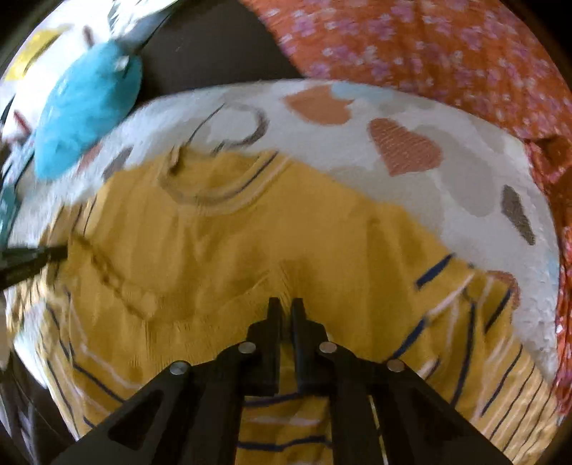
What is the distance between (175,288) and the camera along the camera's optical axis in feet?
0.46

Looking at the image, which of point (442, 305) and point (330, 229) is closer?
point (442, 305)

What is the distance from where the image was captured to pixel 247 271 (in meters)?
0.14

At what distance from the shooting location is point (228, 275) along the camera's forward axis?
14.2cm

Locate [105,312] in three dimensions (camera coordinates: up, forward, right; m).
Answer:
(-0.055, 0.133, -0.147)

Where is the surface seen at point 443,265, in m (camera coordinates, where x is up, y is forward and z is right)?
(-0.012, 0.114, 0.104)

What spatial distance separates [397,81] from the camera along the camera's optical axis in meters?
0.23

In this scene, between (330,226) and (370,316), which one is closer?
(370,316)

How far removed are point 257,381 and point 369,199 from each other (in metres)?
0.14

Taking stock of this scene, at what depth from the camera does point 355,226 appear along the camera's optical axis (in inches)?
5.68

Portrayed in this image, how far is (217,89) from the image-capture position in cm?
30.3

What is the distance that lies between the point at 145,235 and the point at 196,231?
0.185ft

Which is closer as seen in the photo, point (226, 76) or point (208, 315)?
point (208, 315)

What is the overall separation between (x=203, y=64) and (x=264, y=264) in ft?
1.30

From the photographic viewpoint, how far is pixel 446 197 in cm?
15.9

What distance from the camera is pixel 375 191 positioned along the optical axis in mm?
170

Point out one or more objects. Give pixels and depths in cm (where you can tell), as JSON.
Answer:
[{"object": "orange floral cloth", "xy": [429, 54]}, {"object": "sweater", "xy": [250, 258], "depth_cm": 14.6}]

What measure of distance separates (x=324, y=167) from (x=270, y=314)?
0.14 metres
